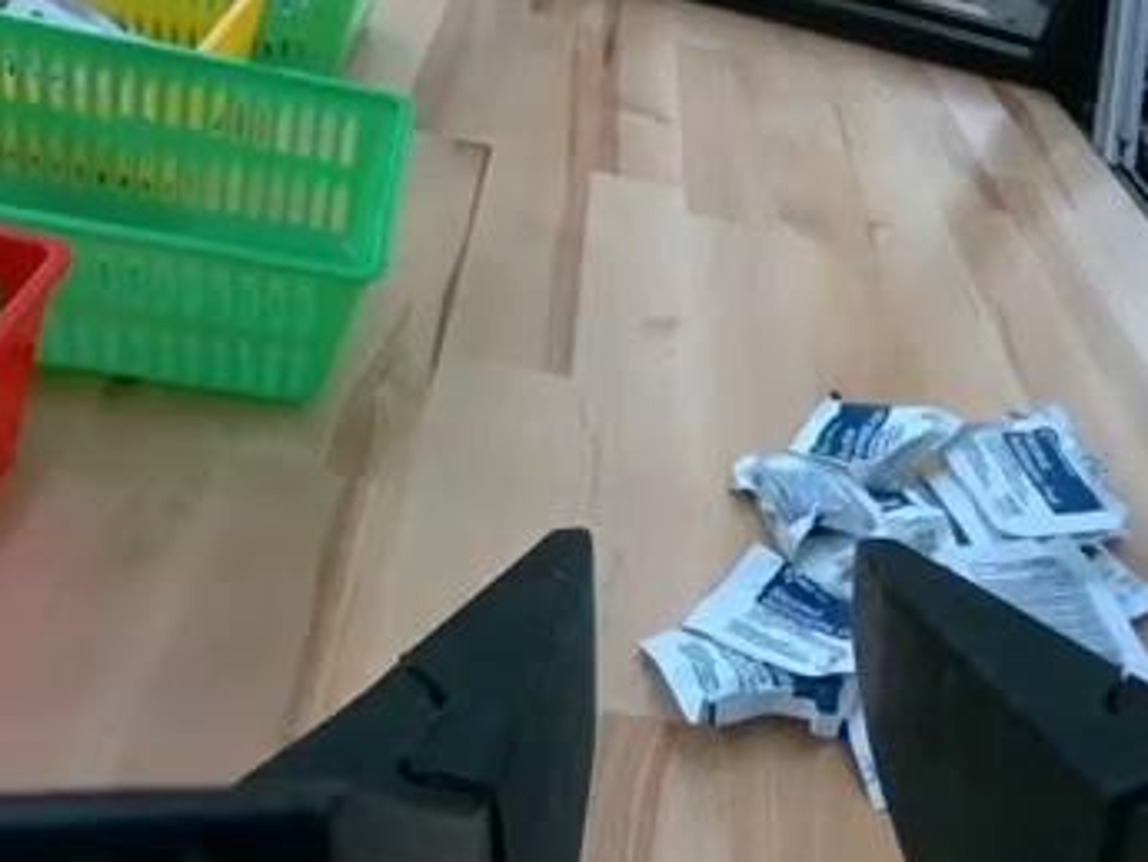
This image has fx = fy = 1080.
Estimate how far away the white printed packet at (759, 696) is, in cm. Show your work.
Actual size ≈ 4.9 cm
Edge pixels: (657, 669), (844, 719)
Size in pixels = √((844 − 657)² + (719 − 669)²) = 194 px
Depth = focal length × actual size / size in pixels = 1080 × 4.9 / 194 = 27.3 cm
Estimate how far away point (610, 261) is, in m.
0.438
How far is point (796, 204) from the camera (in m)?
0.521
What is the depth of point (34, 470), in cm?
28.1
